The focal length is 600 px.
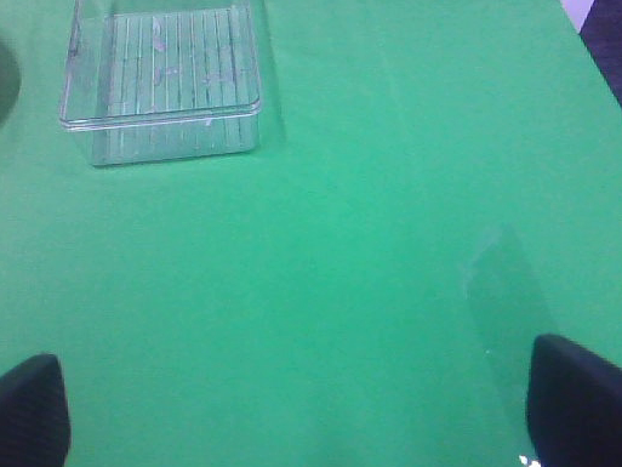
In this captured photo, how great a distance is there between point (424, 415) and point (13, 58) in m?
0.414

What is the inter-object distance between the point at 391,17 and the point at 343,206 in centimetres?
20.8

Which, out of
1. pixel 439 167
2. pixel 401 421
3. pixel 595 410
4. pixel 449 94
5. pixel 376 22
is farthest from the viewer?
pixel 376 22

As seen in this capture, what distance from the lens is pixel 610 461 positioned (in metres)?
0.097

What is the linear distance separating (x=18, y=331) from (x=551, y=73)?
1.398 feet

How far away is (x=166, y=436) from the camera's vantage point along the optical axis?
1.055ft

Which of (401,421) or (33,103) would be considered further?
(33,103)

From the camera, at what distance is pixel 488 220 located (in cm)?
40.6

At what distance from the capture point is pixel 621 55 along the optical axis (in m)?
1.550

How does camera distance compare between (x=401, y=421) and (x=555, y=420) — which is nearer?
(x=555, y=420)

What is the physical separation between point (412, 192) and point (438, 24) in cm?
18.5

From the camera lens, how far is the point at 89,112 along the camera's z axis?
438 mm

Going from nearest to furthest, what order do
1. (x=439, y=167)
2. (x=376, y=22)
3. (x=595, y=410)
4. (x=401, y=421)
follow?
1. (x=595, y=410)
2. (x=401, y=421)
3. (x=439, y=167)
4. (x=376, y=22)

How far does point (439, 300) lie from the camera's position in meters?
0.371

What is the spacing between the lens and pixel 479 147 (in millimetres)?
442

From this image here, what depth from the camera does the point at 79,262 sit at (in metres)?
0.380

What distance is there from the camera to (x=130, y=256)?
0.384 m

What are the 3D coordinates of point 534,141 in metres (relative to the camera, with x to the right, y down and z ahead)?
(0.161, -0.067, 0.446)

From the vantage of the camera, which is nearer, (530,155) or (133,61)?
(530,155)

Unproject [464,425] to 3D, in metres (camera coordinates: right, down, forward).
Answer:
(0.082, 0.102, 0.329)

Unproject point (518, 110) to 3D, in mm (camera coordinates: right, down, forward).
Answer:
(155, -92, 464)

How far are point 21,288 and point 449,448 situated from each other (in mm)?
266

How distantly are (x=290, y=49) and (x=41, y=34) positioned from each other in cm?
20.8
